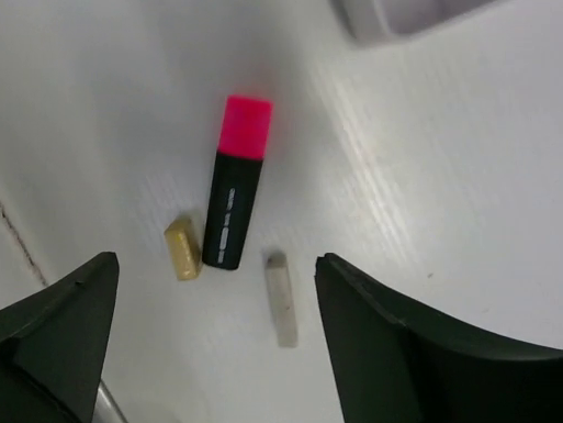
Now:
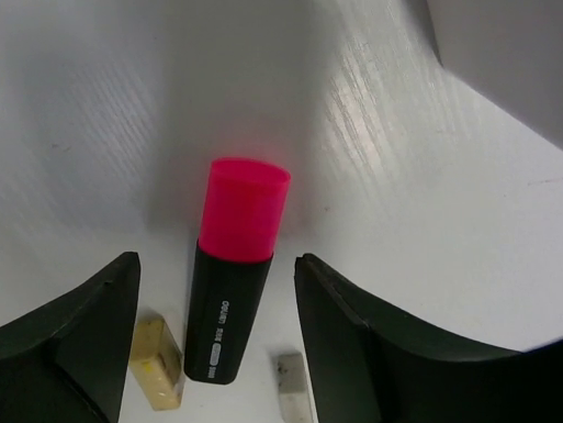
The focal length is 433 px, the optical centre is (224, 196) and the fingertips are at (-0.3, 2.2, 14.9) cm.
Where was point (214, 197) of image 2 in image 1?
[229, 113]
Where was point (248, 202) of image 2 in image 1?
[249, 114]
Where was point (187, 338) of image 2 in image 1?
[205, 234]
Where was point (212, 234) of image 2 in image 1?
[226, 138]
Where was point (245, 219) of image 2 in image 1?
[246, 125]
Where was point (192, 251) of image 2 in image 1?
[213, 161]
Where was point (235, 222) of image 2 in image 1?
[240, 128]
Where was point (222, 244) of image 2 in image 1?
[232, 144]
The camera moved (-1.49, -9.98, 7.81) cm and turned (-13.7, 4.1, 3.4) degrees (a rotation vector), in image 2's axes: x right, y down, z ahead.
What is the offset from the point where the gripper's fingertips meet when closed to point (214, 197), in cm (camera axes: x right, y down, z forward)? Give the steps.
Match in image 1: (229, 113)
Lens distortion: small
Without the rotation = (229, 113) rotated by (13.7, -4.1, -3.4) degrees = (188, -1)
Disparity in y = -1 - 197 = -198 px
Pixels from centre = -1 - 196 = -197 px
Depth = (focal length × move down - pixels from centre × move ahead) / disparity = (433 × (-9.98) - (-197) × 7.81) / (-198) = (-4321.34 - (-1538.57)) / (-198) = -2782.77 / (-198) = 14.1 cm
Right of the camera = (x - centre x) × depth / focal length = (214 - 224) × 14.1 / 433 = -0.3 cm
Down from the camera = (y - centre y) × depth / focal length = (197 - 196) × 14.1 / 433 = 0.0 cm
Offset = (right, down, depth) - fingertips = (-0.3, 0.0, 14.1) - (-0.3, 2.2, 14.9) = (0.0, -2.2, -0.8) cm
Between the fingers? no
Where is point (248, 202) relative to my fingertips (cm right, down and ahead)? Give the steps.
Match in image 1: (249, 114)
Lens distortion: small
Without the rotation = (249, 114) rotated by (13.7, -4.1, -3.4) degrees = (210, -1)
Disparity in y = -1 - 202 = -203 px
Pixels from centre = -1 - 196 = -197 px
Depth = (focal length × move down - pixels from centre × move ahead) / disparity = (433 × (-9.98) - (-197) × 7.81) / (-203) = (-4321.34 - (-1538.57)) / (-203) = -2782.77 / (-203) = 13.7 cm
Right of the camera = (x - centre x) × depth / focal length = (248 - 224) × 13.7 / 433 = 0.8 cm
Down from the camera = (y - centre y) × depth / focal length = (202 - 196) × 13.7 / 433 = 0.2 cm
Offset = (right, down, depth) - fingertips = (0.8, 0.2, 13.7) - (-0.3, 2.2, 14.9) = (1.1, -2.0, -1.2) cm
Between the fingers? no
